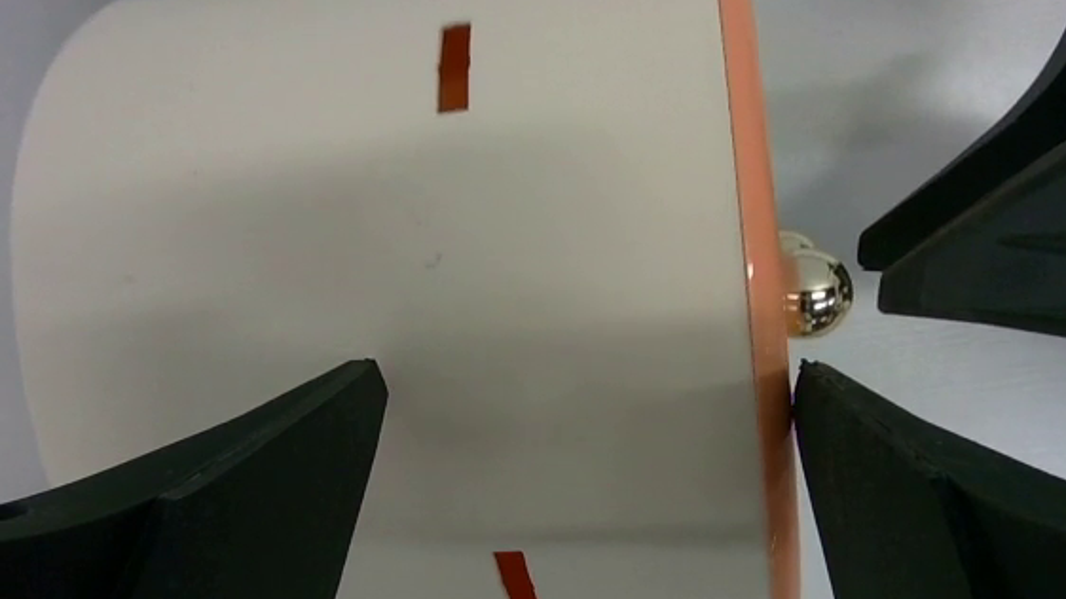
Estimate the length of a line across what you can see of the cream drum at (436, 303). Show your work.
Physical size ≈ 15.7 cm
Edge pixels: (18, 342), (778, 273)
Size in the image = √((778 − 18)² + (342 − 273)²) = 763 px
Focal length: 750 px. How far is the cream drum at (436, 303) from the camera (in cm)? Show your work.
Depth = focal length × physical size ÷ size in the image = 750 × 15.7 ÷ 763 = 15.4 cm
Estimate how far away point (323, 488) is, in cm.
12.1
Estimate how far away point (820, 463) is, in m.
0.13
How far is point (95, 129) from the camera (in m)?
0.16
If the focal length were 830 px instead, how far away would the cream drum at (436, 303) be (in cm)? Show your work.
Depth = focal length × physical size ÷ size in the image = 830 × 15.7 ÷ 763 = 17.1 cm
